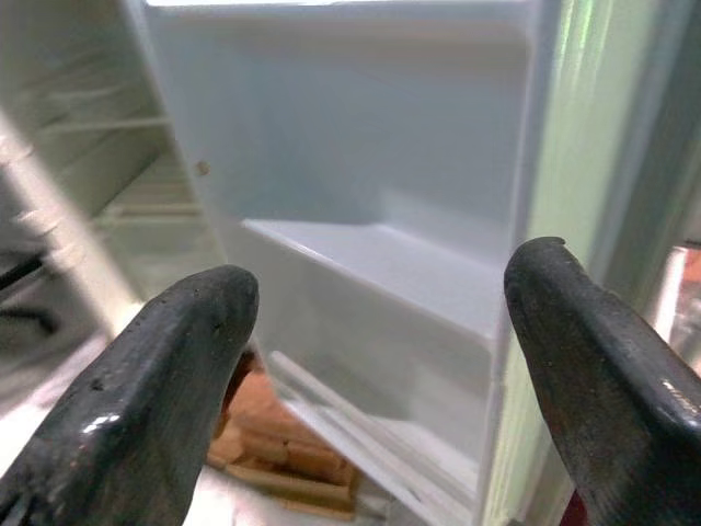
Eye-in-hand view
Is the point at <135, 169> located more distant from the camera compared to the point at <181, 487>? -> yes
Could you estimate how far the point at <192, 392> is from the camera? -> 7.1 cm
Is it more than 43 cm from the camera to the point at <129, 170>? -> yes
